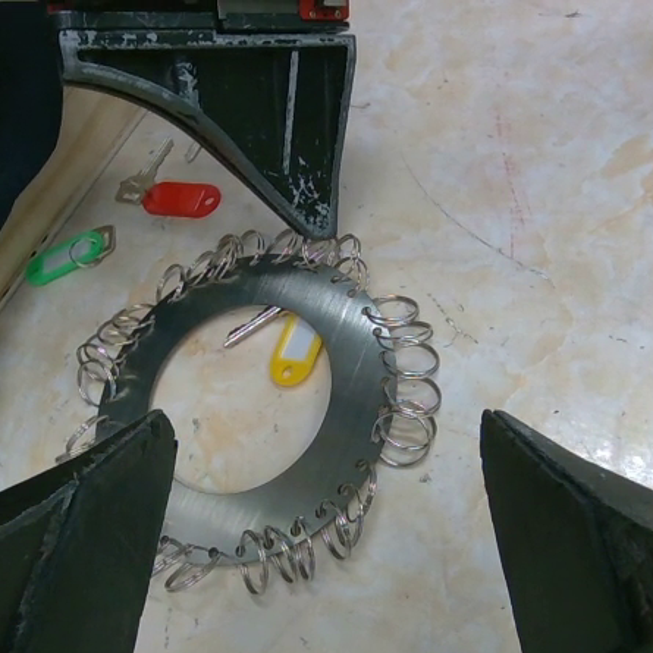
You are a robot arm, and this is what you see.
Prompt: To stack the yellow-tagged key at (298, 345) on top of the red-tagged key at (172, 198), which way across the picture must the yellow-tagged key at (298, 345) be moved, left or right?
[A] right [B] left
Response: B

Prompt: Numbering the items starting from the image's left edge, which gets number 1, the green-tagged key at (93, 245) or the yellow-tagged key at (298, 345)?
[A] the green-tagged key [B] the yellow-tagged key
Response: A

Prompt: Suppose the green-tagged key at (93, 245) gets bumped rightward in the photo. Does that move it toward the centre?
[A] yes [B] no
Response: A

